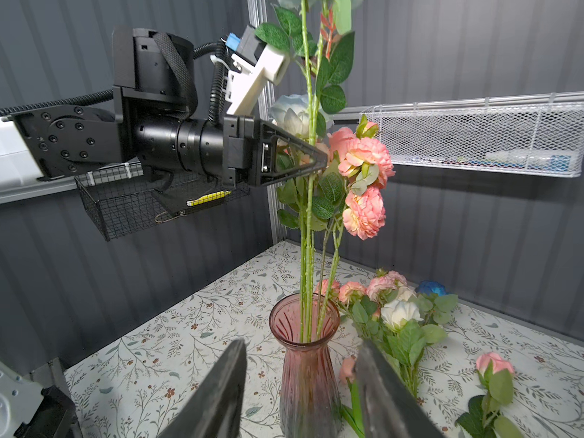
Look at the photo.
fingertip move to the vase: 12 millimetres to the right, 303 millimetres down and 134 millimetres forward
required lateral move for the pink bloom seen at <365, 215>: right
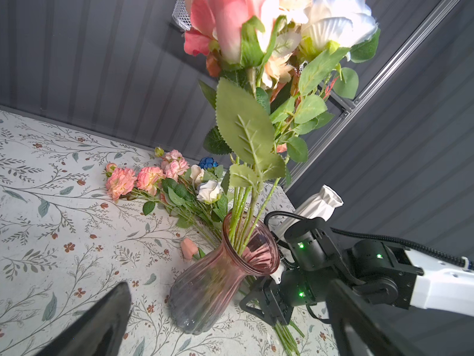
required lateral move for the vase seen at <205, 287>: left
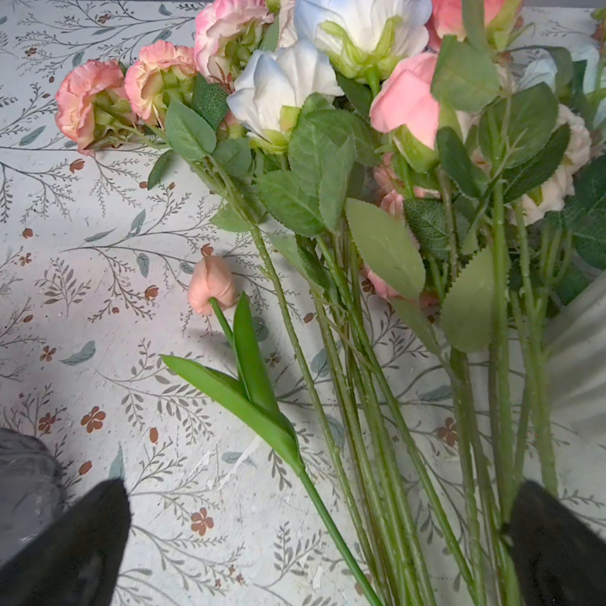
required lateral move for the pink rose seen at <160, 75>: left
